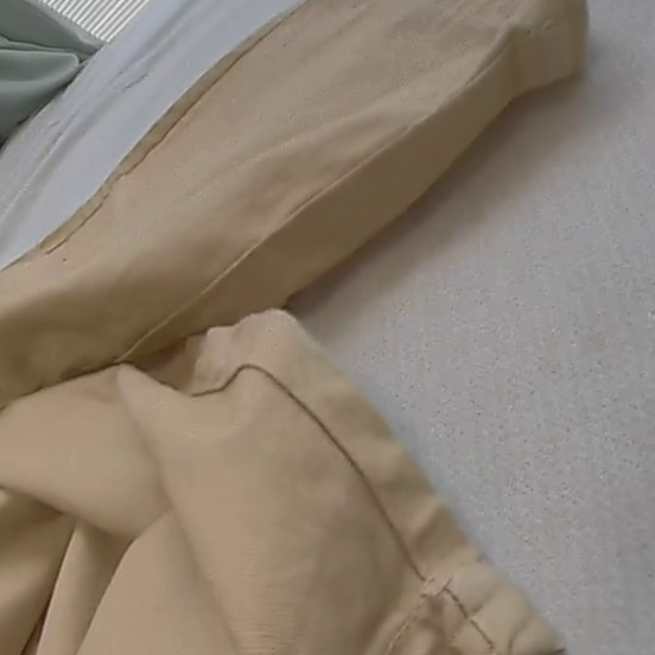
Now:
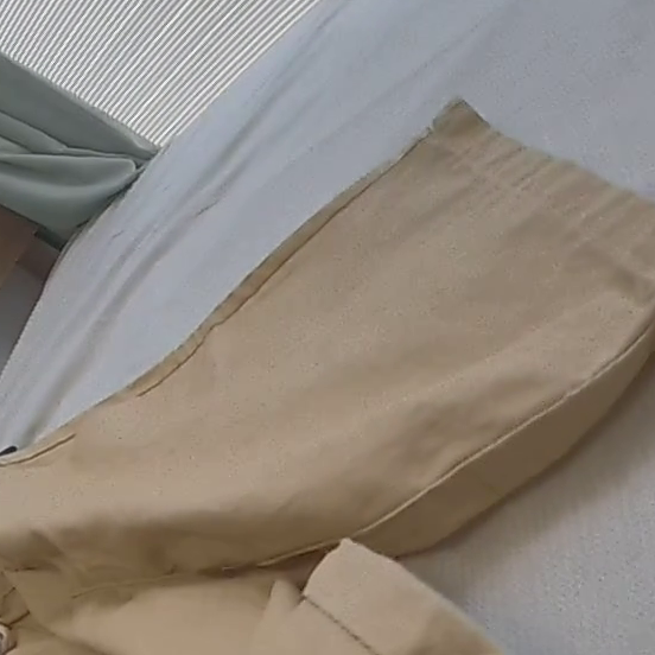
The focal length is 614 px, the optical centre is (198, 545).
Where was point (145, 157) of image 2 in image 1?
[90, 51]
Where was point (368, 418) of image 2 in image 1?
[216, 184]
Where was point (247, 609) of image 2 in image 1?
[96, 403]
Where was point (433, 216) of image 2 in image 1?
[330, 41]
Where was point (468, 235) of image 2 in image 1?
[358, 49]
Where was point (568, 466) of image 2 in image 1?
[426, 219]
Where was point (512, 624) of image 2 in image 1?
[355, 372]
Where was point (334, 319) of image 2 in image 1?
[226, 145]
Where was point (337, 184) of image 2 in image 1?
[251, 35]
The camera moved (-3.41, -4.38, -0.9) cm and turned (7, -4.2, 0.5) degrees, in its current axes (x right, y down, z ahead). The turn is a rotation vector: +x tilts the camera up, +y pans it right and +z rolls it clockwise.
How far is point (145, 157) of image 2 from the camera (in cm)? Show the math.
Match in image 1: (90, 51)
Lens distortion: too large to triangulate
Depth by eye ≈ 113.6 cm
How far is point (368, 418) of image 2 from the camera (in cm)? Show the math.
Match in image 1: (216, 184)
Lens distortion: too large to triangulate
Depth by eye ≈ 17.7 cm
